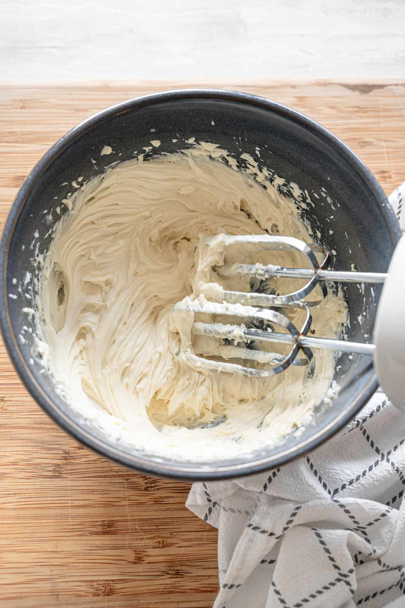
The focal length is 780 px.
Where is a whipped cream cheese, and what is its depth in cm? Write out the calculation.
Position in the image: (141, 294)
Edges: (141, 155), (202, 459)
Span in the image = sqrt((202 - 141)**2 + (459 - 155)**2) = 310 px
True span ~ 17.5 cm
Distance from the camera = focal length * true span / span in the image = 780 * 17.5 / 310 = 44.0 cm
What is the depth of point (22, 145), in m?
0.472
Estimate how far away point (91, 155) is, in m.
0.404
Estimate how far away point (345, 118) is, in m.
0.478
